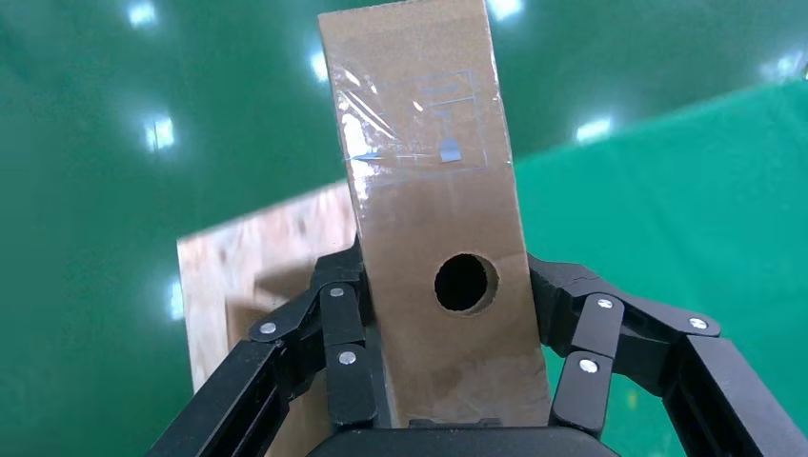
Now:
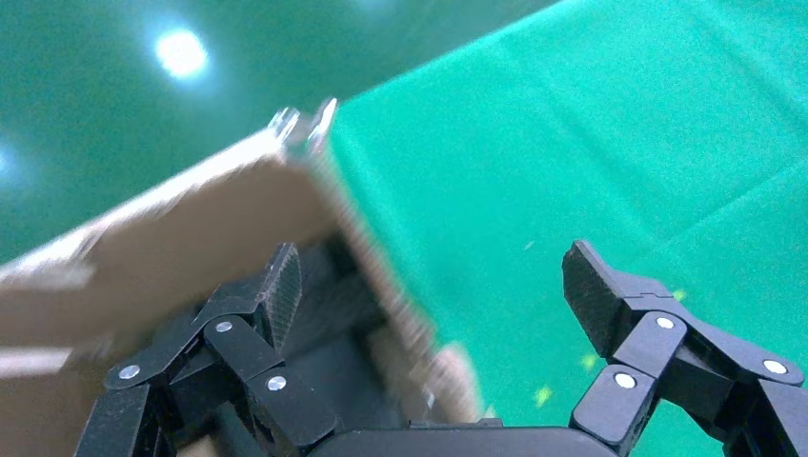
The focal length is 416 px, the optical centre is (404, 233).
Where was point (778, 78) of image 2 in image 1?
out of view
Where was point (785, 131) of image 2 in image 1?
out of view
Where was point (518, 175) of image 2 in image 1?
[601, 237]
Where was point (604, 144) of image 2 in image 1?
[677, 224]
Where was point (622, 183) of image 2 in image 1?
[686, 257]
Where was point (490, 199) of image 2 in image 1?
[575, 250]
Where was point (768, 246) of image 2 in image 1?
out of view
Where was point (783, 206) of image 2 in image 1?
out of view
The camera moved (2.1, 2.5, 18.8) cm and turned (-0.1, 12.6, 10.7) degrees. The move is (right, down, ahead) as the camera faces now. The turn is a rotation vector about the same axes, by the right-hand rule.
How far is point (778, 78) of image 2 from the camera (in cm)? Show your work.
Same point in image 1: out of view, so can't triangulate
Estimated depth ≈ 46.7 cm
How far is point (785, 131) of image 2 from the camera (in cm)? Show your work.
Same point in image 1: out of view, so can't triangulate
Estimated depth ≈ 45.3 cm
